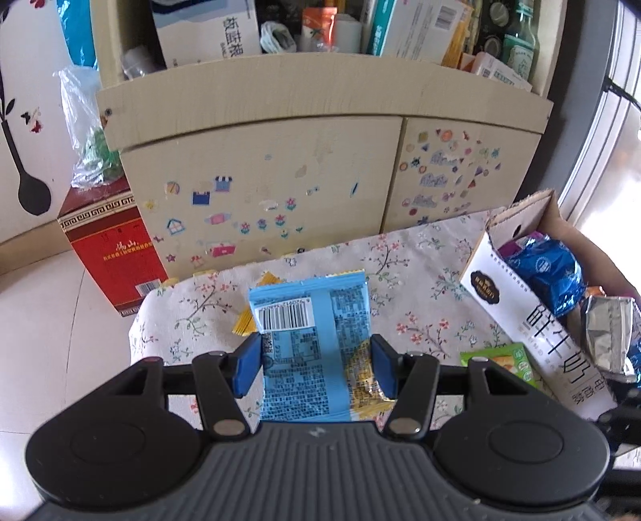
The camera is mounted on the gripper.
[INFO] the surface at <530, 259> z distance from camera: 234 mm
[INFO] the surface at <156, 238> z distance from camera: 279 mm
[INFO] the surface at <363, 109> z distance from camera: 245 mm
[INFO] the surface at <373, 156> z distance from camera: 287 mm
